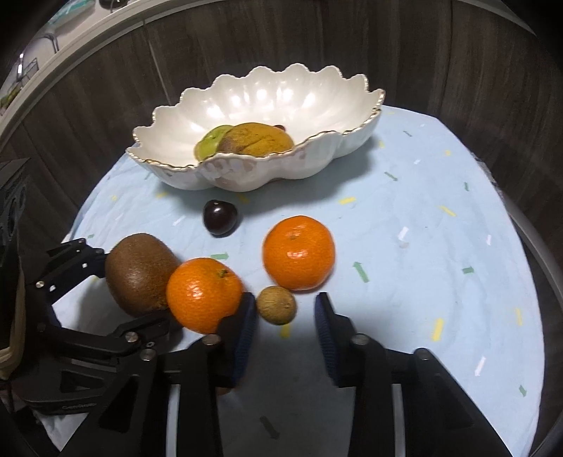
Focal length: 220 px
Measured point to point, the white scalloped bowl seen at (329,115) and the small brown fruit seen at (276,305) are 24.7 centimetres apart.
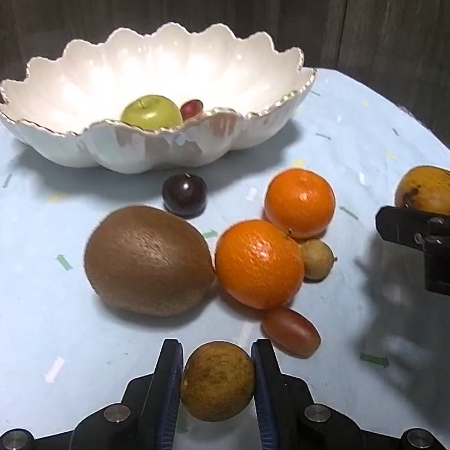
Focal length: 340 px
Measured point to point, the small tan fruit seen at (218,375) and the kiwi seen at (147,262) are 6.1 centimetres apart.
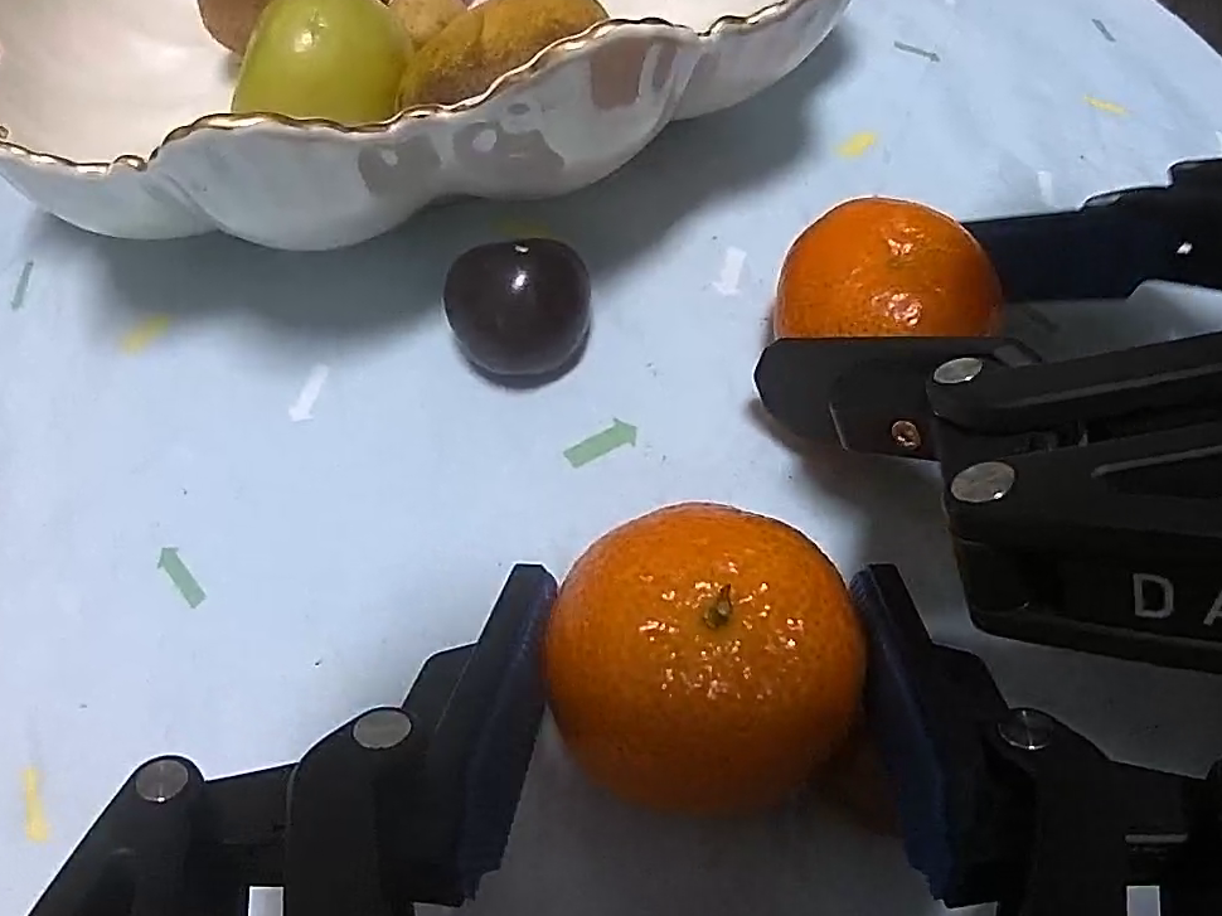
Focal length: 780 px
Measured point to point, the dark plum seen at (519,300) and the bowl seen at (98,101) are 16.8 centimetres apart.
